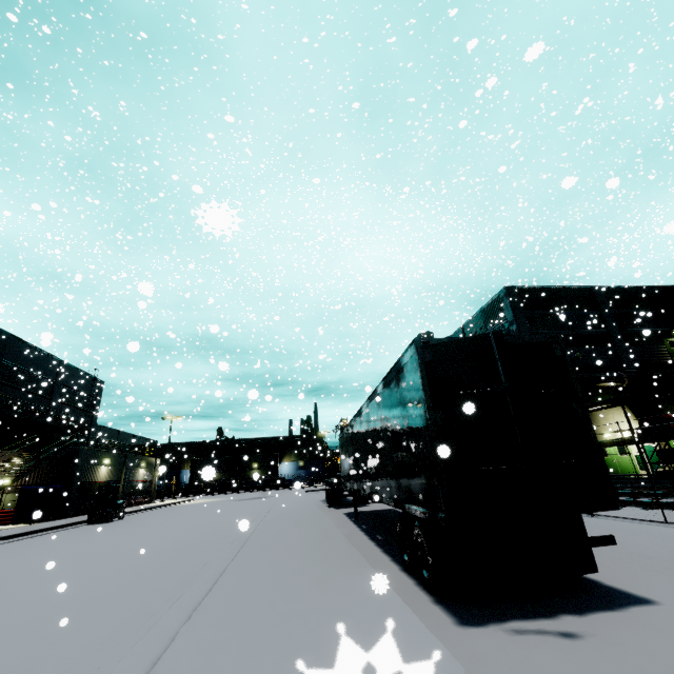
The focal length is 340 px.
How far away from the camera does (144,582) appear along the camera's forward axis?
22.1 feet

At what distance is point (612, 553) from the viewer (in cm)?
691

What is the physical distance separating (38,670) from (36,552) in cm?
1152

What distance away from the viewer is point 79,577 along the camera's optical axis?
299 inches

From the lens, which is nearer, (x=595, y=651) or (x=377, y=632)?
(x=377, y=632)

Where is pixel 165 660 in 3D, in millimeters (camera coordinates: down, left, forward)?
(2896, 1530, 3014)

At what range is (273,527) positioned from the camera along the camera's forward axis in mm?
11250

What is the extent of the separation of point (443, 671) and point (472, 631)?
2.14 meters

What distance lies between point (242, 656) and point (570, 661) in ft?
10.6

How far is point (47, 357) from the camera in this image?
112ft

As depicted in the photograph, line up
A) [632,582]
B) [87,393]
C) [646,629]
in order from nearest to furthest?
[646,629] < [632,582] < [87,393]

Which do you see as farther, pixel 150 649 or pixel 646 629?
pixel 646 629

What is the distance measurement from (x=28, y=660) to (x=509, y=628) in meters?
5.67

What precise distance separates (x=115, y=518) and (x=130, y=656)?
26.8m

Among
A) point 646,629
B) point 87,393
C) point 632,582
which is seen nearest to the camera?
point 646,629

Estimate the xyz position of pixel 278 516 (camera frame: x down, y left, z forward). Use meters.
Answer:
(7.68, 2.50, 14.41)

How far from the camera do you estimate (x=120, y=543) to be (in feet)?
39.7

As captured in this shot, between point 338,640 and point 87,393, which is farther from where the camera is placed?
point 87,393

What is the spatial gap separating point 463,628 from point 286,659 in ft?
8.55

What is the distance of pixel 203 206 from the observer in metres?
1.27

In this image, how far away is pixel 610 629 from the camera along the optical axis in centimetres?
397

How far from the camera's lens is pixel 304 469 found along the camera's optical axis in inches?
2987

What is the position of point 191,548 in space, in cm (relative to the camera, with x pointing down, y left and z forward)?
(638, 441, 1018)
